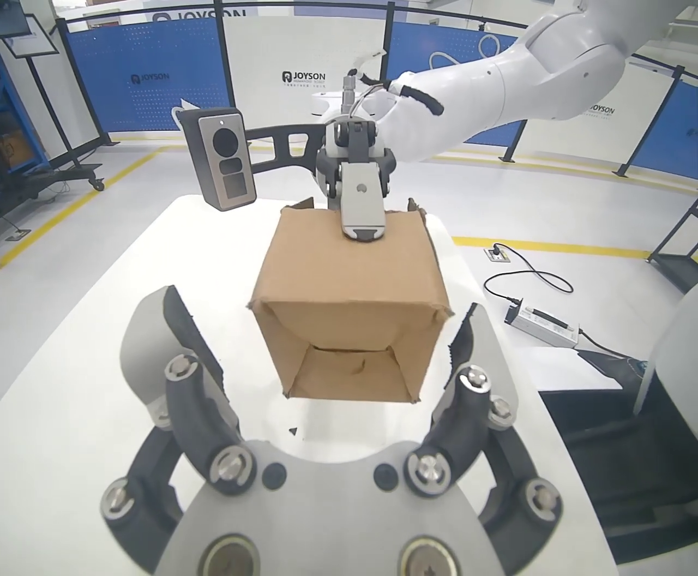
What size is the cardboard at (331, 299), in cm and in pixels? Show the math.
Actual span ≈ 7.3 cm
Opposite edges: (252, 297), (448, 304)
Span in pixels = √((448 - 252)² + (304 - 297)²) = 196 px
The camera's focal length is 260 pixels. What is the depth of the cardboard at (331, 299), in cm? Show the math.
Distance from the camera = focal length · actual span / span in pixels = 260 · 7.3 / 196 = 9.7 cm
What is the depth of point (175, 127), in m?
2.62
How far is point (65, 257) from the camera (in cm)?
132.7
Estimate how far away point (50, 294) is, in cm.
113.7
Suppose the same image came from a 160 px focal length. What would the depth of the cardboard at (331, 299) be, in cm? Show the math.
Distance from the camera = focal length · actual span / span in pixels = 160 · 7.3 / 196 = 6.0 cm
